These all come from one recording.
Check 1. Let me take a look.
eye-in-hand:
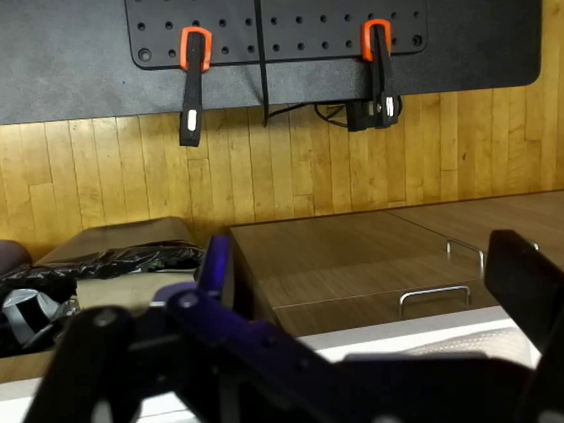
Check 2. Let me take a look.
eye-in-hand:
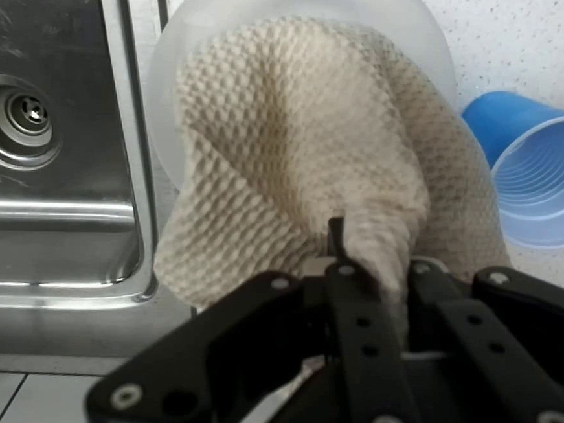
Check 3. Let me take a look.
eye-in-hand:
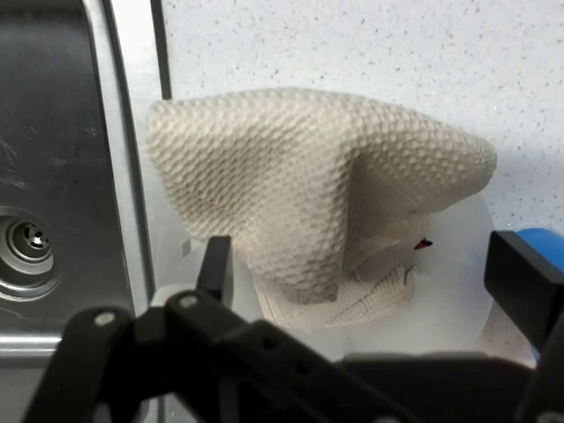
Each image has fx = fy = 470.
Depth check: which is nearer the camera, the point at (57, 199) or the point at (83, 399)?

the point at (83, 399)

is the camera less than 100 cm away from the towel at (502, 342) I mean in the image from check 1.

yes

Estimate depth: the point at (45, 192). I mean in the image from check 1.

113.3 cm

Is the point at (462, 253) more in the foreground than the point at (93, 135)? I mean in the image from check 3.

yes

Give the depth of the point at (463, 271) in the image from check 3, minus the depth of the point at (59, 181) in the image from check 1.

-76.8 cm

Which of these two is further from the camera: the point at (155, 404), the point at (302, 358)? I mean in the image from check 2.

the point at (302, 358)

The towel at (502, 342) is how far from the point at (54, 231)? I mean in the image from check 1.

101.4 cm

